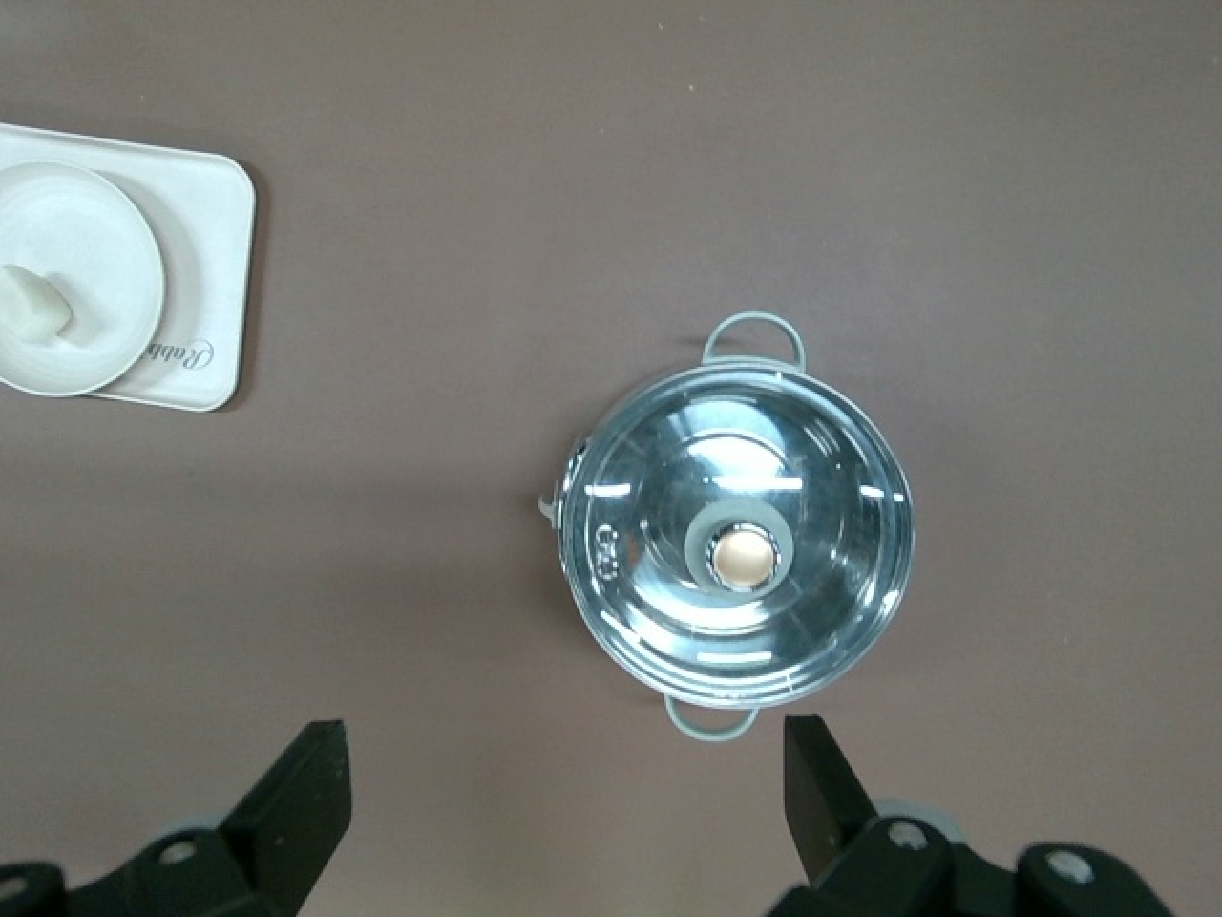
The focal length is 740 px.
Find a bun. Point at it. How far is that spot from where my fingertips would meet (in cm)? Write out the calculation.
Where the fingertips would meet: at (566, 730), depth ≈ 16.4 cm
Bun: at (29, 300), depth ≈ 61.3 cm
Ahead = object depth - fingertip depth = 61.3 - 16.4 = 44.9 cm
Right of the fingertips ≈ -48.0 cm
Down from the fingertips ≈ -19.4 cm
Distance = √(ahead² + right² + down²) = √(44.9² + (-48.0)² + (-19.4)²) = 68.5 cm
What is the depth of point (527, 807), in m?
0.675
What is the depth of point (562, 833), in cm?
67.6
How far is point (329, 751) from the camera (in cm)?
13.9
